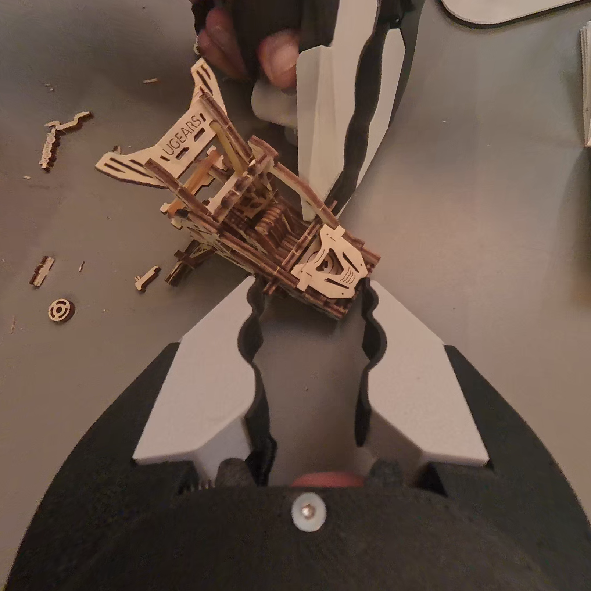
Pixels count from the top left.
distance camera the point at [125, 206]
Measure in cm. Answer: Around 19.6 cm.
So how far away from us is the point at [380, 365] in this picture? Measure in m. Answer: Around 0.081 m.
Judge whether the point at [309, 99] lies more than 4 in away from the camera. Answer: Yes.
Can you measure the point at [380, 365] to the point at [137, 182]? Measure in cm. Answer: Around 10.6 cm.
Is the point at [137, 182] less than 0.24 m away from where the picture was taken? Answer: Yes.
